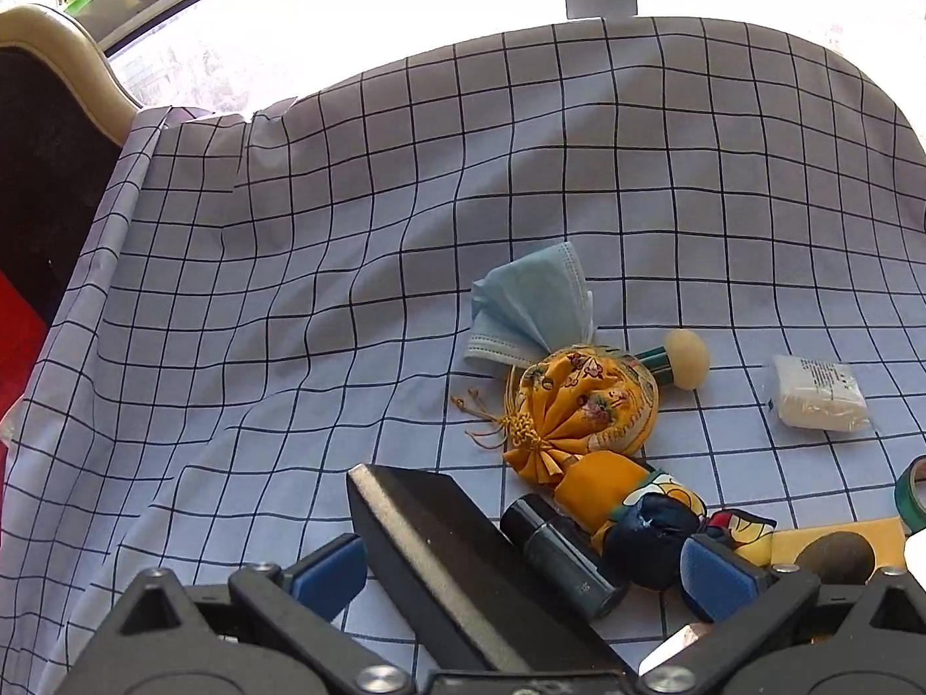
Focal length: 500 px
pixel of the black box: (443, 544)
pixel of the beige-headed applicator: (681, 369)
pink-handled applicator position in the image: Not in view.
